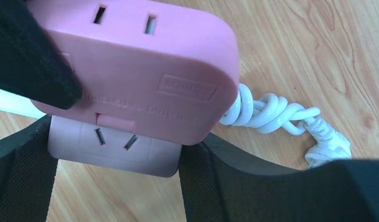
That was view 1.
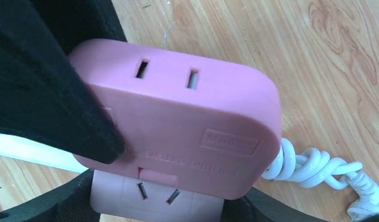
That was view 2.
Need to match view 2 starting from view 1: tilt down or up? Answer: up
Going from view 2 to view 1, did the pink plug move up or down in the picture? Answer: up
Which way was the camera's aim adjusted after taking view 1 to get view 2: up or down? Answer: up
